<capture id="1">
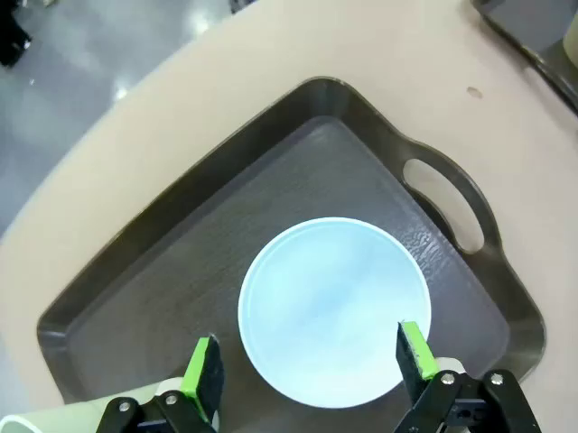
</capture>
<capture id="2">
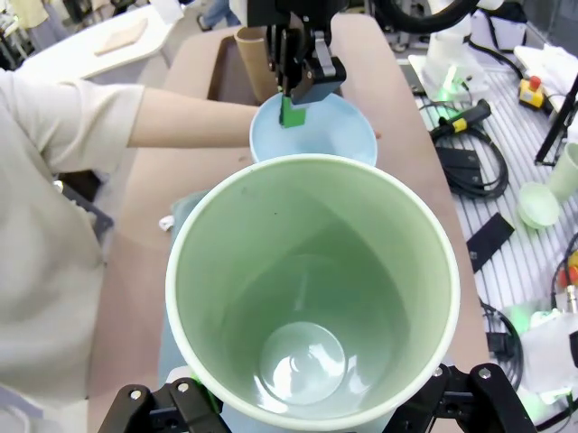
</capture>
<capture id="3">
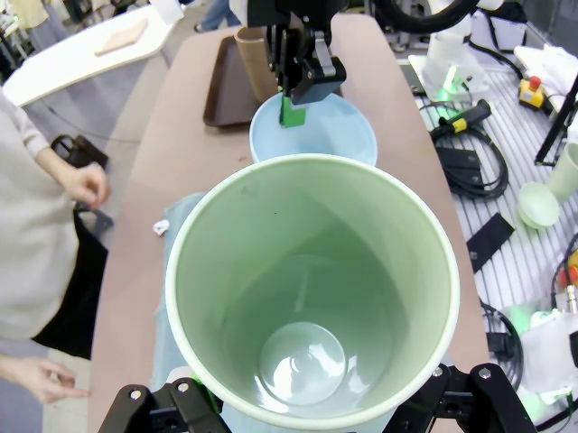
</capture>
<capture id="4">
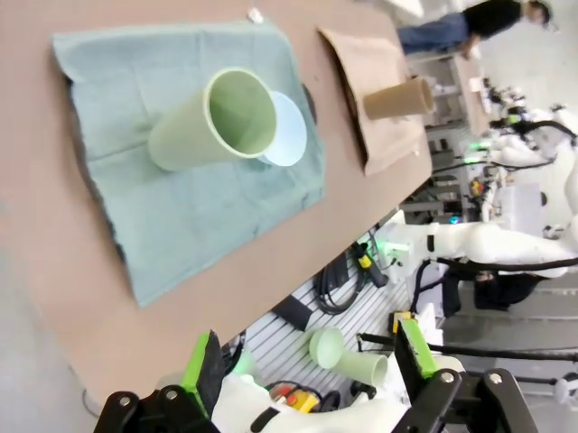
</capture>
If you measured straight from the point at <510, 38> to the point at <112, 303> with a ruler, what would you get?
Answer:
approx. 192.7 in
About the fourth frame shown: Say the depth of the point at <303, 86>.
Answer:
approx. 21.9 in
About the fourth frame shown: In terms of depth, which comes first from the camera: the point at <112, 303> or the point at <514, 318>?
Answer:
the point at <112, 303>
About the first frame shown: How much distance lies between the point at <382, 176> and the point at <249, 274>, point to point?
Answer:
approx. 5.1 in
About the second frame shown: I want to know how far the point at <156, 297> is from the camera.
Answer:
approx. 18.6 in
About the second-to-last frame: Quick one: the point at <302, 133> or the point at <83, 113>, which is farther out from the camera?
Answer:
the point at <83, 113>
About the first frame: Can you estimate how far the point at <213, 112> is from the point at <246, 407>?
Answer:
approx. 10.2 in
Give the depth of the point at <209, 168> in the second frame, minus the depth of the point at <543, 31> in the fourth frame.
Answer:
-85.5 in
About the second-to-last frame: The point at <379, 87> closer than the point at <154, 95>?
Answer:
yes
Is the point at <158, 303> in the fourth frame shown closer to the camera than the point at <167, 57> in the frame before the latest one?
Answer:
yes
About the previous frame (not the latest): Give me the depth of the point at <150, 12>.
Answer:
approx. 45.4 in
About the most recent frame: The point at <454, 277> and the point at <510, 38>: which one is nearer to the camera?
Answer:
the point at <454, 277>
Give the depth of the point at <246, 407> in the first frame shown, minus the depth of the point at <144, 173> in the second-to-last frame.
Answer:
-14.9 in
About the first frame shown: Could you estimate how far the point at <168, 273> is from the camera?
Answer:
approx. 10.3 in
